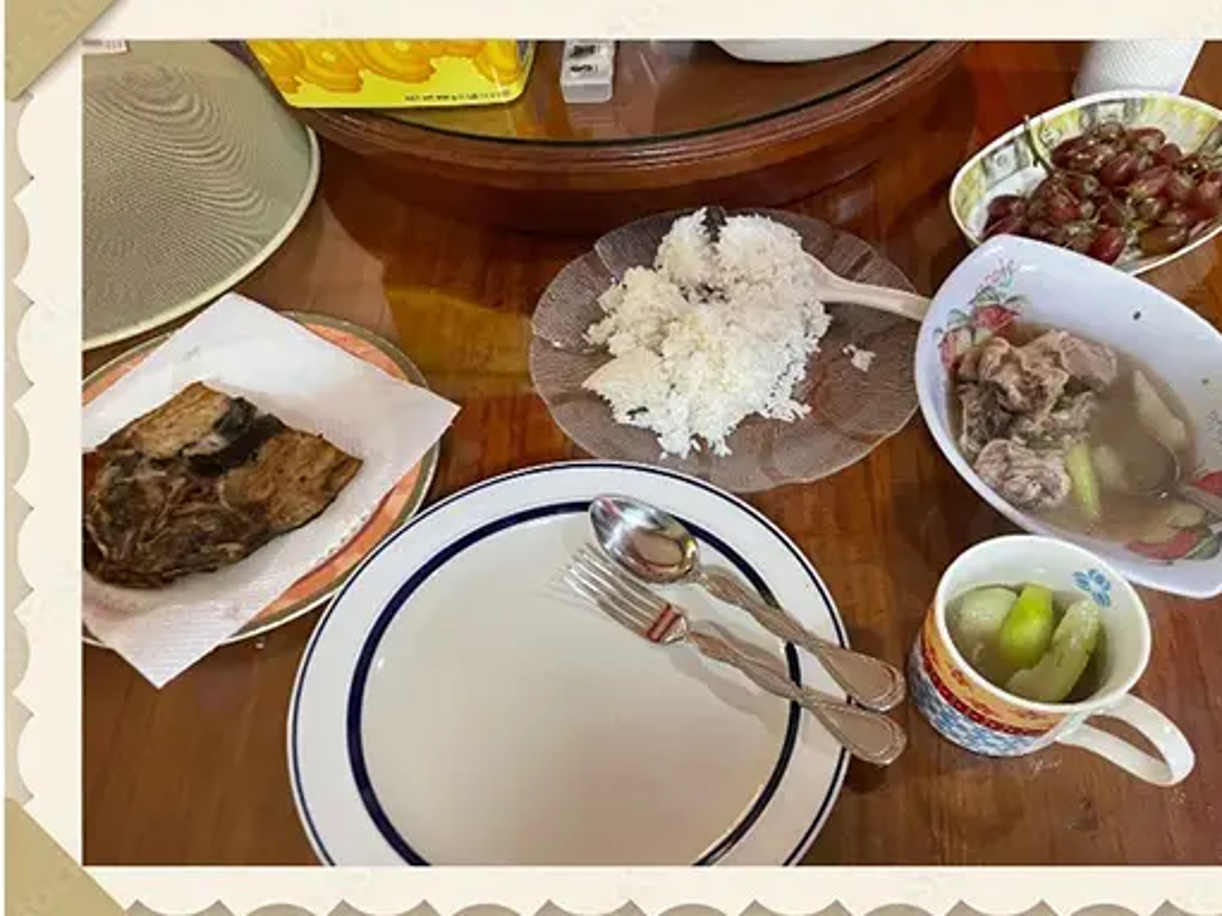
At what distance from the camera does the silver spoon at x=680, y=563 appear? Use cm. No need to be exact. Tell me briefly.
74 cm from the camera.
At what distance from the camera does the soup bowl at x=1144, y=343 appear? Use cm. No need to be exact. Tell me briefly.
78 cm from the camera.
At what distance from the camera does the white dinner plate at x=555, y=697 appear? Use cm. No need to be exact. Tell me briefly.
73 cm from the camera.
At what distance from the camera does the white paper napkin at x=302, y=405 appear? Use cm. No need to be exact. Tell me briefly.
81 cm from the camera.
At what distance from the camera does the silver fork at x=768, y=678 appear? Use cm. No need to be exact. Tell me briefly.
70 cm from the camera.
